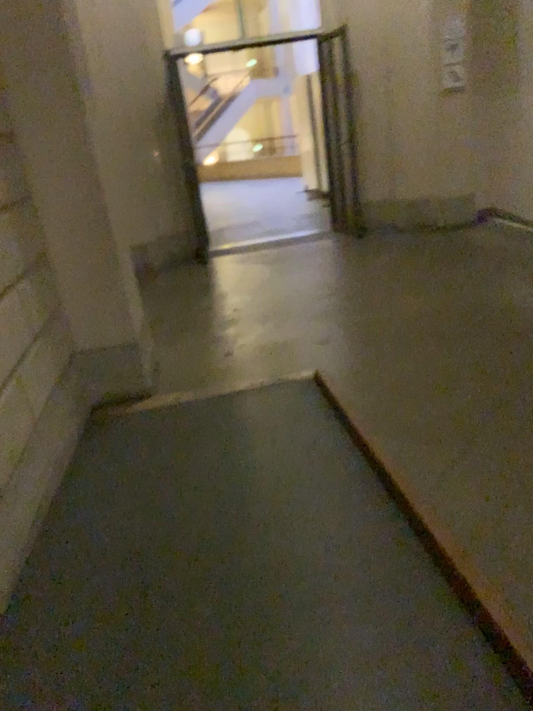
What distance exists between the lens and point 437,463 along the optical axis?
2.42 meters

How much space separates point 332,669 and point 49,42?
2.84m

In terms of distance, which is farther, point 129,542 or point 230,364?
point 230,364

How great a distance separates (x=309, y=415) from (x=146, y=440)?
764 mm

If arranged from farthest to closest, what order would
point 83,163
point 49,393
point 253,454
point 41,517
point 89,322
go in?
1. point 89,322
2. point 83,163
3. point 49,393
4. point 253,454
5. point 41,517

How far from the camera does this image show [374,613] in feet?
4.94

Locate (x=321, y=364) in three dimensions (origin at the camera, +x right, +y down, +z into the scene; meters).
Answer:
(0.32, 0.05, 3.52)

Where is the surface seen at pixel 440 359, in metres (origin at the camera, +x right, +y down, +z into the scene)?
(0.96, 0.02, 3.37)

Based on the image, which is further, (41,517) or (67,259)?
(67,259)

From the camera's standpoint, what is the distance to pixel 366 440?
7.93 feet

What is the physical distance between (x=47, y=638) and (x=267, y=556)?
0.63m

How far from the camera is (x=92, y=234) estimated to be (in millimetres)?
3097

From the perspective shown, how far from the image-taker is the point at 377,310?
4.27 metres

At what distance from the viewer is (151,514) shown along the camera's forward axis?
84.2 inches

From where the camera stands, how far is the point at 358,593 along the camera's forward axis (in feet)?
5.20

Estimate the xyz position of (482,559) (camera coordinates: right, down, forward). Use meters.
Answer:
(0.67, 0.64, 1.90)

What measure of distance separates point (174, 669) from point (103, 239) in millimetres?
2263

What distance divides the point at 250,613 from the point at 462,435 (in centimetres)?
138

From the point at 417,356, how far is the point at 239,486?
1.60 m

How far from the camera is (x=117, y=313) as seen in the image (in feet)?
10.7

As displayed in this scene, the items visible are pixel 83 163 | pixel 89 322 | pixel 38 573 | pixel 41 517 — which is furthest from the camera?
pixel 89 322

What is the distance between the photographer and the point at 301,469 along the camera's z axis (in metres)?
2.31

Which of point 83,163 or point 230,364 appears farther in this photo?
point 230,364
